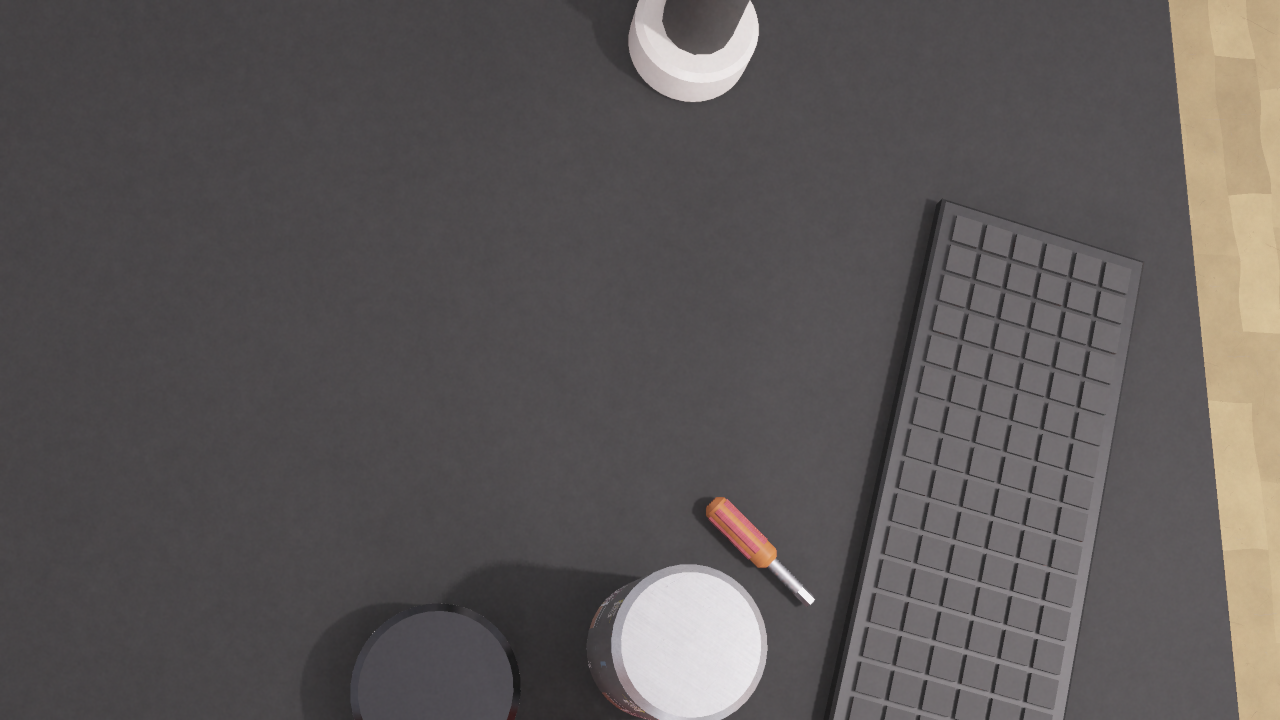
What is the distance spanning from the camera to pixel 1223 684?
779 millimetres

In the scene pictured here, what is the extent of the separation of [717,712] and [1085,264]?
36.5 cm

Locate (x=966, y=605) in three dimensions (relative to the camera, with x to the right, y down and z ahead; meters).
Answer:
(0.180, 0.135, 0.749)

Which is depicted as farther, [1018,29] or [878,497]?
[1018,29]

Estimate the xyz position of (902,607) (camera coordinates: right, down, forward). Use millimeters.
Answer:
(144, 136, 746)

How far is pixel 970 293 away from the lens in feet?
2.606

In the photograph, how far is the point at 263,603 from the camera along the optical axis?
71.0 cm

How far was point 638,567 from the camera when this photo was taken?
744 millimetres

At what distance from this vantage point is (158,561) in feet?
2.318

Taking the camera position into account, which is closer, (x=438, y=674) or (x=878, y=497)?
(x=438, y=674)

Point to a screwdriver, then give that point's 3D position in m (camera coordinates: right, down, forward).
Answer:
(753,544), at (0.062, 0.101, 0.741)

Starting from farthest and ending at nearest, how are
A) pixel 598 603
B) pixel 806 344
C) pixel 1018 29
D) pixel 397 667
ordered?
pixel 1018 29, pixel 806 344, pixel 598 603, pixel 397 667

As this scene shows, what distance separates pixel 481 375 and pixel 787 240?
0.197 meters

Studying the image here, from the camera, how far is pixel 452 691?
0.681m

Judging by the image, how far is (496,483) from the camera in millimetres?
742

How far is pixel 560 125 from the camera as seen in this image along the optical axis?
794mm

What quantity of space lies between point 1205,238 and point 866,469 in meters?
1.095

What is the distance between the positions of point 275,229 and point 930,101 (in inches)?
15.69
